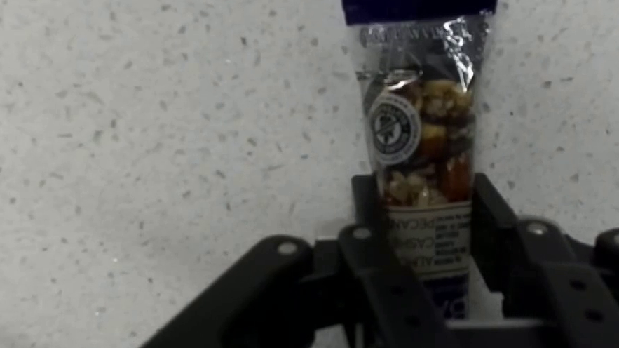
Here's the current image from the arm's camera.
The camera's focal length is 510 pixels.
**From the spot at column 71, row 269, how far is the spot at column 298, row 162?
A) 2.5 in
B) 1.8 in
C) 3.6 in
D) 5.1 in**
C

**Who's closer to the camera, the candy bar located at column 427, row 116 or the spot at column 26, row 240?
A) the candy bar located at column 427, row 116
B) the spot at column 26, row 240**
A

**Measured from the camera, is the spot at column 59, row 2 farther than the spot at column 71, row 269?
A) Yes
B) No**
B

